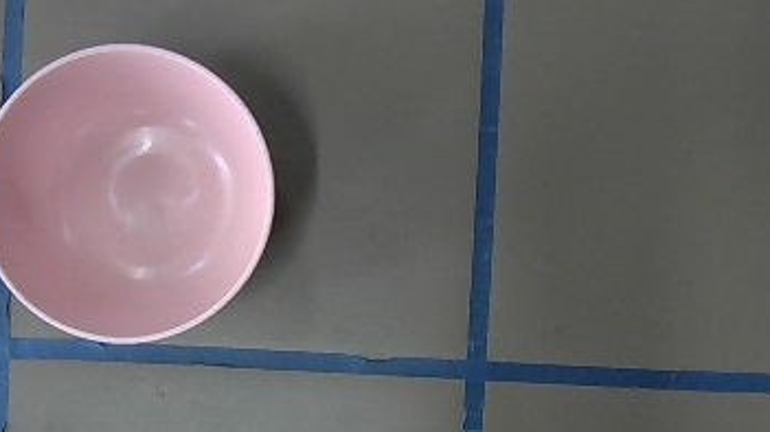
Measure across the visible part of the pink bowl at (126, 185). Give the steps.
Physical size ~ 13.4 cm
Edge pixels: (125, 44), (125, 340)
Size in pixels = 340 - 44 = 296 px
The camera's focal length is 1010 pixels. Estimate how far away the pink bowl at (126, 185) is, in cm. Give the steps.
Distance from the camera = focal length * physical size / size in pixels = 1010 * 13.4 / 296 = 45.7 cm
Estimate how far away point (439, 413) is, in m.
0.51
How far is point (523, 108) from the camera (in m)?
0.51
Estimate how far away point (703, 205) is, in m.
0.51
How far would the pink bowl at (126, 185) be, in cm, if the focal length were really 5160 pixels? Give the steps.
Distance from the camera = focal length * physical size / size in pixels = 5160 * 13.4 / 296 = 233.6 cm
